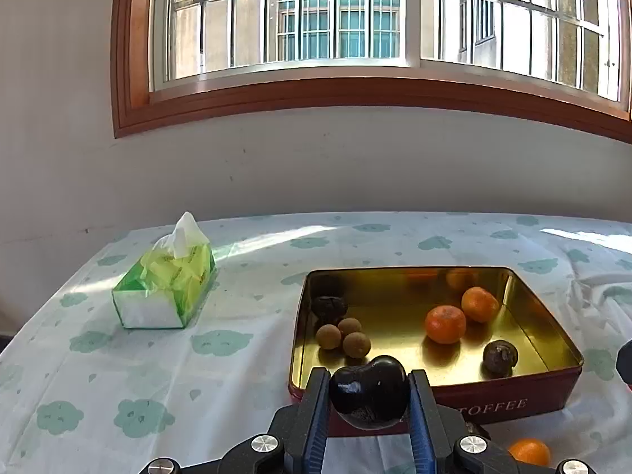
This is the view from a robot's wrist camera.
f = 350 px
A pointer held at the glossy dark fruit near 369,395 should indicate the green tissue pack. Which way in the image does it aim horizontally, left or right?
left
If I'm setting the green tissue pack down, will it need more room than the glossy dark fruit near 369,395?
yes
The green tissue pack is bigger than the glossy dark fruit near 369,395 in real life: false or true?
true
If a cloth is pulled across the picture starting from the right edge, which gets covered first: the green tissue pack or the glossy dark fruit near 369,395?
the glossy dark fruit
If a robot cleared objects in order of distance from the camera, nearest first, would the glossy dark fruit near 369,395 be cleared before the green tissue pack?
yes
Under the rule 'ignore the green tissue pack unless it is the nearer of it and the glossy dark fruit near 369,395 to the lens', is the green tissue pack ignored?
yes
